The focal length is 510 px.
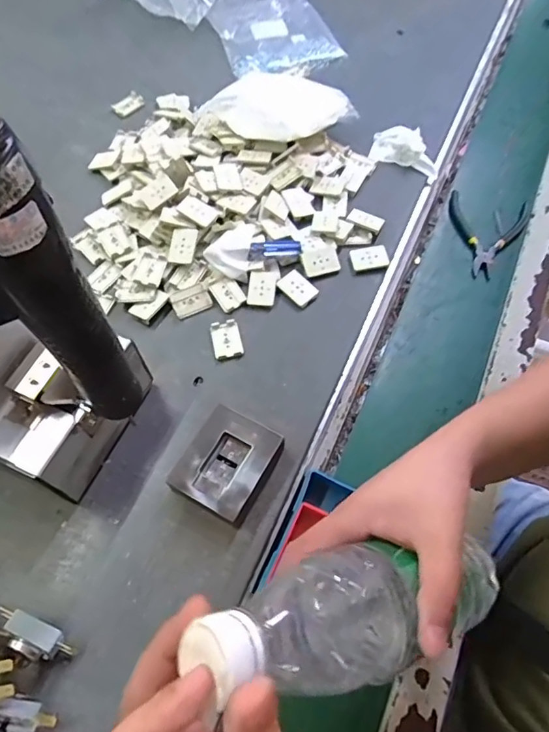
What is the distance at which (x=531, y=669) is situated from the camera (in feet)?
1.247

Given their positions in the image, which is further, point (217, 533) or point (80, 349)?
point (217, 533)

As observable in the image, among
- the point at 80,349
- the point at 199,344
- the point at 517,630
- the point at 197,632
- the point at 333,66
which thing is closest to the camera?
the point at 197,632

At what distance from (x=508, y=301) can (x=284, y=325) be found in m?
0.253

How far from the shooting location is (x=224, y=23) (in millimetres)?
717

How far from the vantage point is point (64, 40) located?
28.09 inches

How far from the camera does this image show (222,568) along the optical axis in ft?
1.301

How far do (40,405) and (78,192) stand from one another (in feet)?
1.038

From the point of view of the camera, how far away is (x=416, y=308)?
54.4 cm

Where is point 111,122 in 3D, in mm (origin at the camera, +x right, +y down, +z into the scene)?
(-205, -307, 640)

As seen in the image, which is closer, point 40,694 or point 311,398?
point 40,694

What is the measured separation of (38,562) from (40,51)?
2.219 feet

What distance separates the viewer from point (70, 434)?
0.377m

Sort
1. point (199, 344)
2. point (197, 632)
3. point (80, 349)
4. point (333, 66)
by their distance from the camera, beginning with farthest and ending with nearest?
point (333, 66)
point (199, 344)
point (80, 349)
point (197, 632)

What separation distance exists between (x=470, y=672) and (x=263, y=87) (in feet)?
2.031

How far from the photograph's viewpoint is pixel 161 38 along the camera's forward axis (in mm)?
696

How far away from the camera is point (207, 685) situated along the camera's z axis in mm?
187

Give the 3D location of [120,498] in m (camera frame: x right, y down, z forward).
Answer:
(-0.128, 0.110, 0.423)

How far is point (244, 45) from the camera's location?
2.255ft

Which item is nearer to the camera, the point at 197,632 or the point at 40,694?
the point at 197,632

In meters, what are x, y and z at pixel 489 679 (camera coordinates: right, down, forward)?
(0.175, 0.255, 0.413)

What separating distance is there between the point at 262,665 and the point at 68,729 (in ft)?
0.798

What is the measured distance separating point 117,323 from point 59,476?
16.9cm
